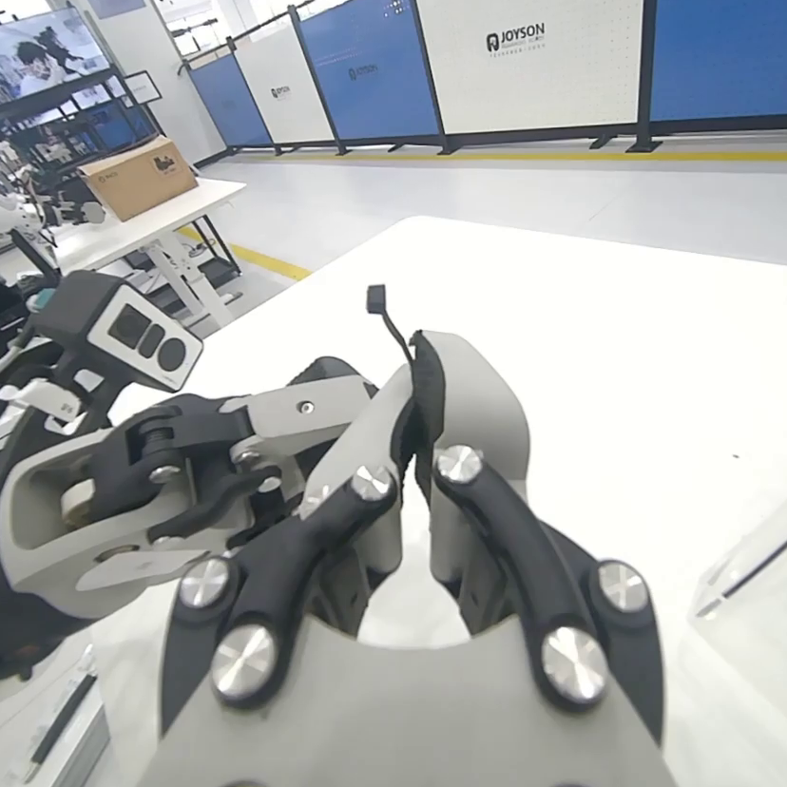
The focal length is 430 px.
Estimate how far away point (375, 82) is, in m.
2.934
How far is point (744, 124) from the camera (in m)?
1.799
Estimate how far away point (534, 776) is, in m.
0.050
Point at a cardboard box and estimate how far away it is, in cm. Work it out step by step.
Position in the image: (133, 182)
Edges: (97, 196), (181, 157)
Size in pixels = √((181 − 97)² + (196 − 157)²) = 93 px
Actual size ≈ 29.1 cm
Depth = focal length × actual size ÷ size in pixels = 430 × 29.1 ÷ 93 = 134.5 cm
